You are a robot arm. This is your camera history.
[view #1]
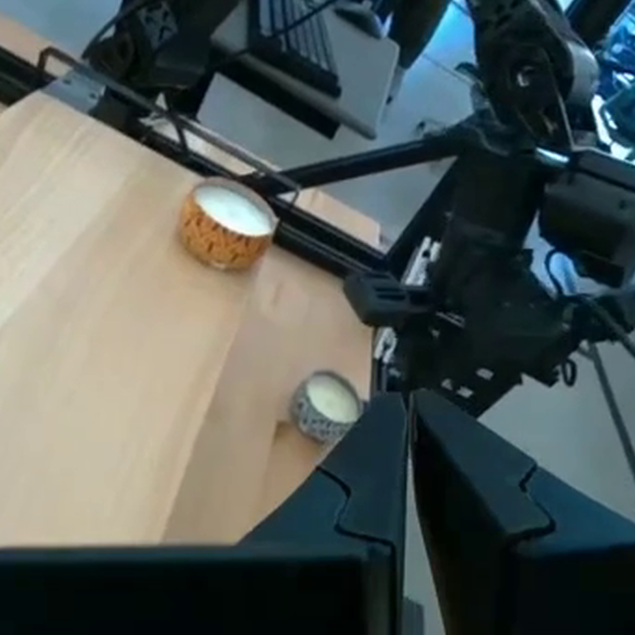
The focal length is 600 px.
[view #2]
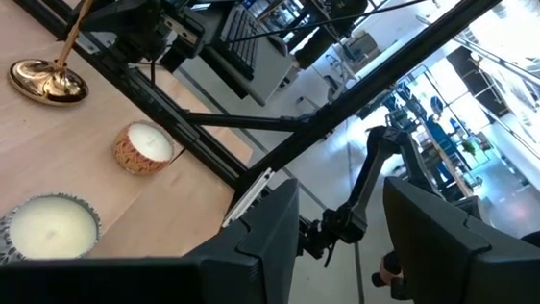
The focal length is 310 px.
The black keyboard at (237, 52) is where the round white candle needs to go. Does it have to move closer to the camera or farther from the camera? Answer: farther
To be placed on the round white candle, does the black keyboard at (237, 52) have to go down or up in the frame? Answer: down
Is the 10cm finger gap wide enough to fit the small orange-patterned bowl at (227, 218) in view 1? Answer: yes
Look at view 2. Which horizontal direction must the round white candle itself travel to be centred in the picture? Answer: right
